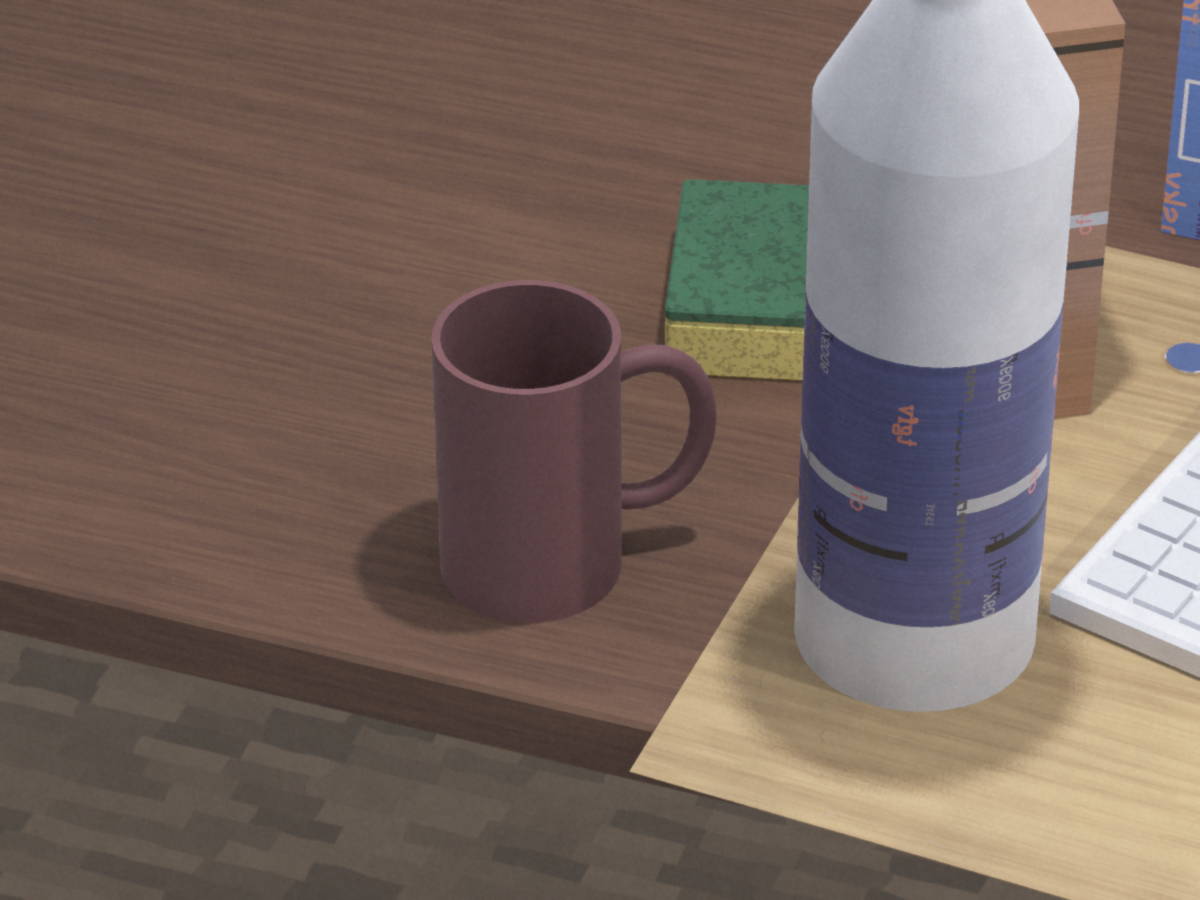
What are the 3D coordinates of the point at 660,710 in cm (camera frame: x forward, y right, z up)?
(146.4, 2.2, -9.3)

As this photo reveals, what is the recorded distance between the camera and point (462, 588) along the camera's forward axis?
1.505m

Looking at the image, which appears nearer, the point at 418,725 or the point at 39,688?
the point at 418,725

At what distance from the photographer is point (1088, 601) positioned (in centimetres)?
148.7

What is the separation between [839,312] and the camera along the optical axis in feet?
4.497

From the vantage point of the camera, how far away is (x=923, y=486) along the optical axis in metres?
1.397

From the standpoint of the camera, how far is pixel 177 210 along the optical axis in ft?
5.595

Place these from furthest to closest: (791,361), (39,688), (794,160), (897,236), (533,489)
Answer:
(39,688) > (794,160) > (791,361) > (533,489) > (897,236)

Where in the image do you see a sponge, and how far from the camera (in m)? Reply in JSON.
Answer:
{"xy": [740, 278], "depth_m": 1.611}

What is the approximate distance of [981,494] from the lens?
140.3 cm

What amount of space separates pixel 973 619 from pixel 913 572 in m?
0.033

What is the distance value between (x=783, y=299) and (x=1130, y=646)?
8.33 inches

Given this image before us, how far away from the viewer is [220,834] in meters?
2.695

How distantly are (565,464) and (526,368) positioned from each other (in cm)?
6.4

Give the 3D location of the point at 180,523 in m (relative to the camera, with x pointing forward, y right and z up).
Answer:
(1.546, -0.158, -0.028)

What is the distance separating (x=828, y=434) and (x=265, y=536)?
247 mm

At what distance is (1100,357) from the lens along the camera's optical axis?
162.3cm
